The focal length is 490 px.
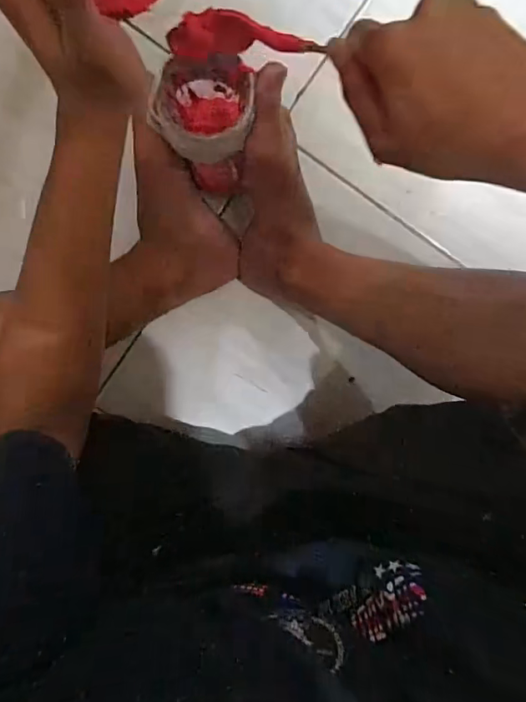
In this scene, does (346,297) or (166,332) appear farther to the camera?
(166,332)

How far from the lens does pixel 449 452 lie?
39.3 centimetres

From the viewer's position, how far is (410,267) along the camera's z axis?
0.404 metres

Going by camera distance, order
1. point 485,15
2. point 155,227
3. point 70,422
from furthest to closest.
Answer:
point 155,227
point 70,422
point 485,15

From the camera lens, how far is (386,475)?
0.427 metres

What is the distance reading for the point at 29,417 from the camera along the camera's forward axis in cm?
36.6

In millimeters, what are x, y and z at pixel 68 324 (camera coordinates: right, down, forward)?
(-147, -20, 371)

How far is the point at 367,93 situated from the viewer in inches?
10.41

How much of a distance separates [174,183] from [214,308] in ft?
0.515

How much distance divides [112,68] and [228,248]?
0.943 ft

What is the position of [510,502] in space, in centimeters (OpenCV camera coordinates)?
(17.8, 10.9, 35.3)

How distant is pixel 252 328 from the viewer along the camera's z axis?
600 mm

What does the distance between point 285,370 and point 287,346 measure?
0.098 feet

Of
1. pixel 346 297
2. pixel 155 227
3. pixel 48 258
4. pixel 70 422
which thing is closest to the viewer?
pixel 48 258

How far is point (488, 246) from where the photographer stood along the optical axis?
56.6 cm

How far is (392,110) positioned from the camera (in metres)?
0.254

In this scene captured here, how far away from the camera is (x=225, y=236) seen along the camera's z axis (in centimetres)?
54.1

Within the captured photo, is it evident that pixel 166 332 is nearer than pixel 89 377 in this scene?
No

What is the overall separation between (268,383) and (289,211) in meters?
0.224

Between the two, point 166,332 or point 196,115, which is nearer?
point 196,115

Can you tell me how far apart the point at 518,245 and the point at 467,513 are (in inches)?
12.57

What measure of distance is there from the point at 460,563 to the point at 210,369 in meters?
0.348

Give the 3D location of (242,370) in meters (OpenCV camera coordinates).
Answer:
(-0.025, 0.024, 0.607)
